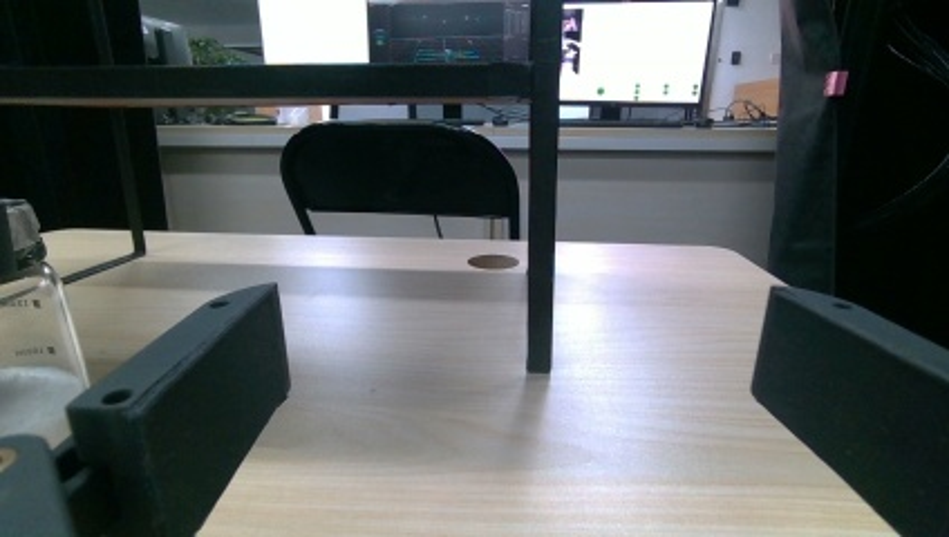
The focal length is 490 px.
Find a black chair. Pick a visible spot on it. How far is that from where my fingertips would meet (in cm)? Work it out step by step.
Where the fingertips would meet: at (512, 296), depth ≈ 11.2 cm
Black chair: at (399, 177), depth ≈ 86.3 cm
Ahead = object depth − fingertip depth = 86.3 − 11.2 = 75.1 cm
Right of the fingertips ≈ -14.0 cm
Down from the fingertips ≈ -16.6 cm
Straight-line distance = √(ahead² + right² + down²) = √(75.1² + (-14.0)² + (-16.6)²) = 78.2 cm
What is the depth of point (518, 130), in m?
1.55
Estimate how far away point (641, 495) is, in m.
0.18
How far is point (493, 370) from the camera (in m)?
0.28
